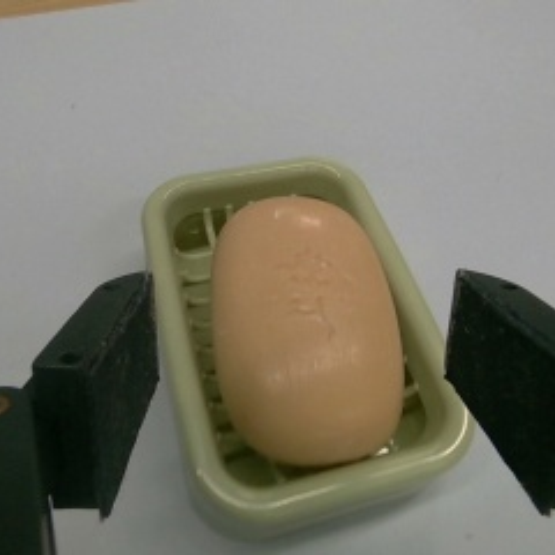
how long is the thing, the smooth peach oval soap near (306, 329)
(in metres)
0.082 m end to end.
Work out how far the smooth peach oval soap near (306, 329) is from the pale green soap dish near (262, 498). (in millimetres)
That's roughly 45 mm.
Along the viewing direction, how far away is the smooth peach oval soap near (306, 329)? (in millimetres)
139 mm from the camera.
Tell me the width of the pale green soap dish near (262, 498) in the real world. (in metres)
0.085 m
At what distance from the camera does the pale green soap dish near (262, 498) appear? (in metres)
Close to 0.129 m.
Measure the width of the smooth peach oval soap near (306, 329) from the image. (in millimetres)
55 mm wide.
